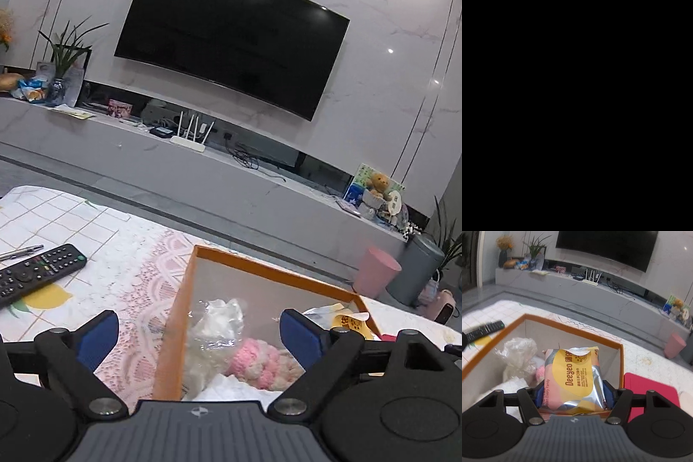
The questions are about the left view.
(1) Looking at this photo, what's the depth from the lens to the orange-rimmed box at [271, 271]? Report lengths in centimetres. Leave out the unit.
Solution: 33.9
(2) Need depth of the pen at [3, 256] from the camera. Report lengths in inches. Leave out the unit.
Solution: 13.0
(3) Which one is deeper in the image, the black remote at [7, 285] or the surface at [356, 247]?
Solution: surface at [356, 247]
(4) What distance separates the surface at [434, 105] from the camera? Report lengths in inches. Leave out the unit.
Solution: 64.9
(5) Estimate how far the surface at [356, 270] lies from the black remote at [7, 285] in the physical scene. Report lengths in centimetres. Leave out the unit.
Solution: 187.0
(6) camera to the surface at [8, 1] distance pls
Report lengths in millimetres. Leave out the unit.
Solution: 1364
